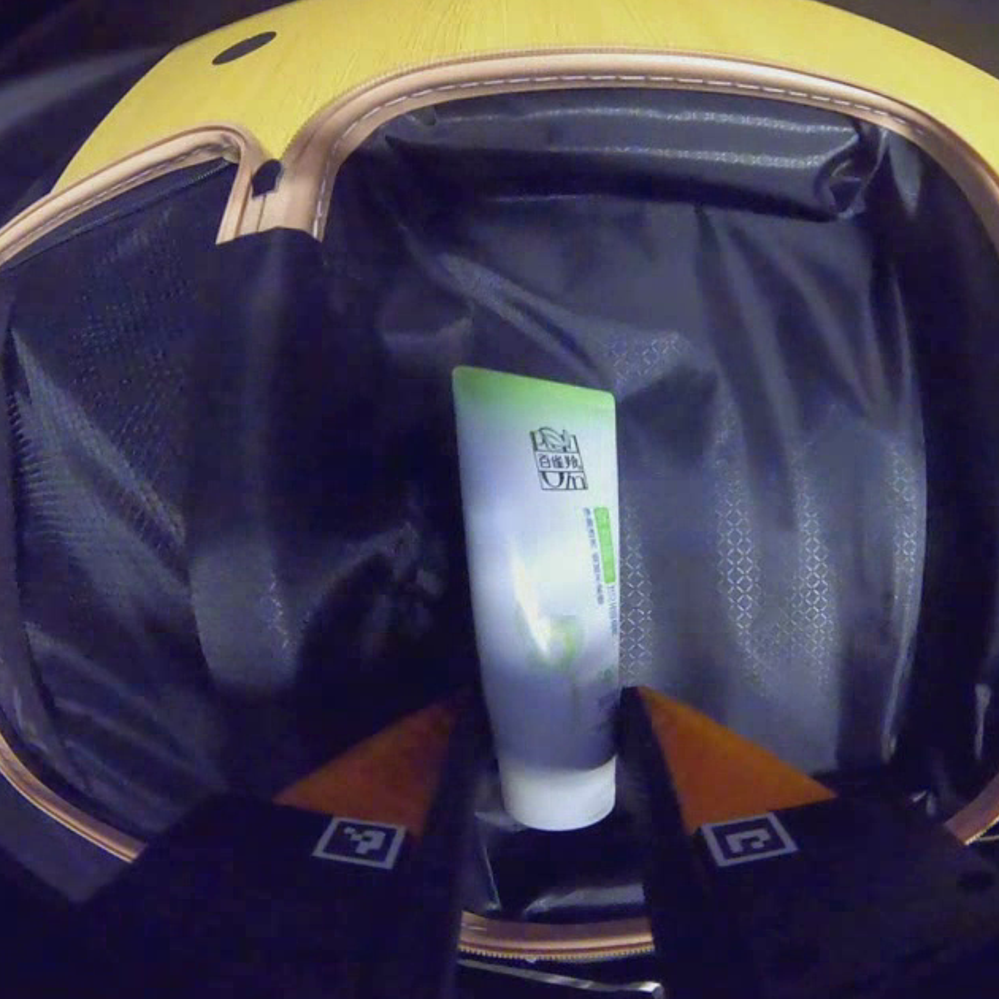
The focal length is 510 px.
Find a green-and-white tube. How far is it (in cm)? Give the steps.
Position in the image: (538, 565)
Endpoints: (471, 600), (619, 595)
Span in pixels = √((619 − 471)² + (600 − 595)²) = 148 px
Physical span ≈ 3.4 cm
Distance = focal length × physical span ÷ span in pixels = 510 × 3.4 ÷ 148 = 11.7 cm
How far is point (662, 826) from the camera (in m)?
0.073
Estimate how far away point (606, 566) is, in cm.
11.4
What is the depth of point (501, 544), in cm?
10.8
